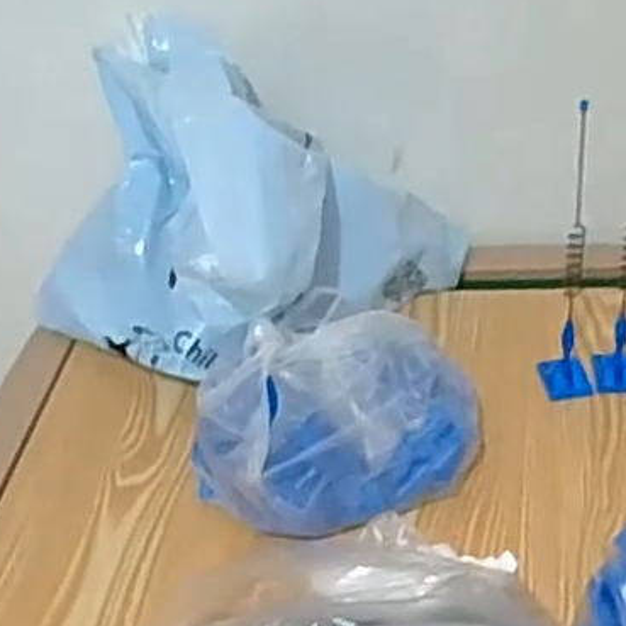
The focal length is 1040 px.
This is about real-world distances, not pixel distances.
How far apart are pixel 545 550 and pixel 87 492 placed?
0.331m

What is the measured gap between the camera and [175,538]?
0.705m

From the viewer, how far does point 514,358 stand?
82.6 centimetres

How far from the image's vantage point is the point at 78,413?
838mm

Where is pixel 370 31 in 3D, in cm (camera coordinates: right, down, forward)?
(7.8, -37.3, 143.5)

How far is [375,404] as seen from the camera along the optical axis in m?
0.695

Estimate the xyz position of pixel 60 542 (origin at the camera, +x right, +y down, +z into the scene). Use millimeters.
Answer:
(-176, 160, 717)

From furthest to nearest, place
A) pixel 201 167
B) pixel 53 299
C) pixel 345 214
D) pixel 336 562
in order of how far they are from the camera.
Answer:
1. pixel 53 299
2. pixel 345 214
3. pixel 201 167
4. pixel 336 562

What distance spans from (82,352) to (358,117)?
68.9 cm

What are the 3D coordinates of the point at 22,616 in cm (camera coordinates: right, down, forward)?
(-18.9, 19.8, 66.3)

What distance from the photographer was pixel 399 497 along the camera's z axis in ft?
2.242

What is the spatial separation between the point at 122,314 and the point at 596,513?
1.367 ft

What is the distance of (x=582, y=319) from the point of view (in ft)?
2.827

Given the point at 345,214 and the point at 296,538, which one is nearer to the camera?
the point at 296,538

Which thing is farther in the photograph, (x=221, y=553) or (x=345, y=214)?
(x=345, y=214)

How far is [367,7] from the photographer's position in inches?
55.89

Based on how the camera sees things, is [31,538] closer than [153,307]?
Yes

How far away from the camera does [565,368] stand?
2.620 feet

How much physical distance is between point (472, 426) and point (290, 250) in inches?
6.89

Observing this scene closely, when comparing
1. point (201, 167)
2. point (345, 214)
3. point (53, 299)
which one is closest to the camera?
point (201, 167)

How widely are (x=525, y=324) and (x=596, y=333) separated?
0.189 ft

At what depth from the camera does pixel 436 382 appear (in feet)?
2.360

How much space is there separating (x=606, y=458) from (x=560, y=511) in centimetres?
6.2
